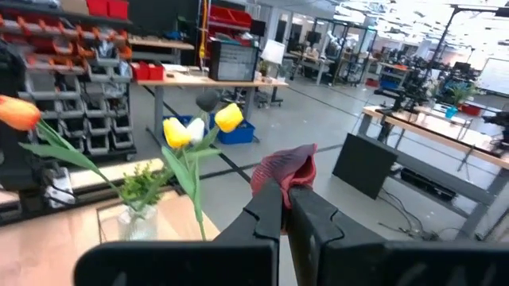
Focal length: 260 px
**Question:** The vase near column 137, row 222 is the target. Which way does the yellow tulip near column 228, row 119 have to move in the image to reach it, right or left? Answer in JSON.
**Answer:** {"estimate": "left"}

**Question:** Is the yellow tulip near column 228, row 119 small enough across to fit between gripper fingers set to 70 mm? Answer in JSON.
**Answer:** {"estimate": true}

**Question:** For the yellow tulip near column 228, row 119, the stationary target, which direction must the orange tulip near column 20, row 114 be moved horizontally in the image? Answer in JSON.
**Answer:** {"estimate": "right"}

